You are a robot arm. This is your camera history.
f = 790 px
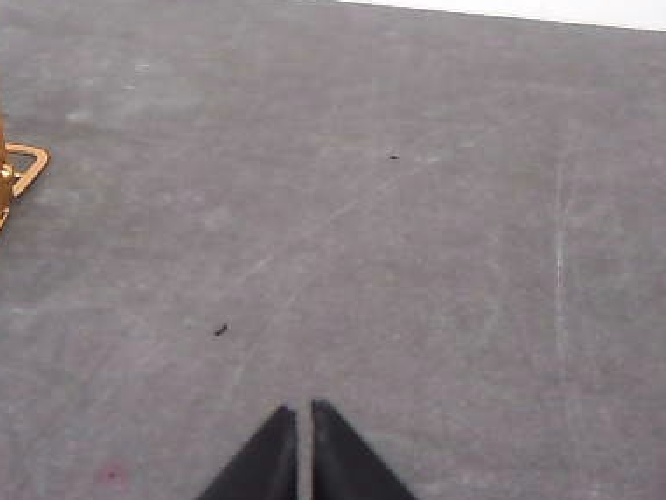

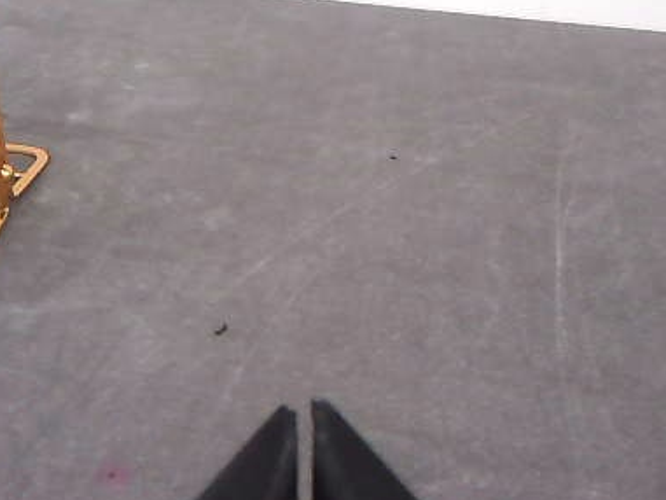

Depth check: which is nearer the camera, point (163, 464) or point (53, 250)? point (163, 464)
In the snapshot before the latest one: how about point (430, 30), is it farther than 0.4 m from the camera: Yes
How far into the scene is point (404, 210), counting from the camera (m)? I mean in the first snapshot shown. 0.407
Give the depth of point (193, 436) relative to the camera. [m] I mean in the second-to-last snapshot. 0.269
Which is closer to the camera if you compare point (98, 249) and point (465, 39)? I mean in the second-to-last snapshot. point (98, 249)
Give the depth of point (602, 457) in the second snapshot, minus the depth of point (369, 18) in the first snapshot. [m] -0.383
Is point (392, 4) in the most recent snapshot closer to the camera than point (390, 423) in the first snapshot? No
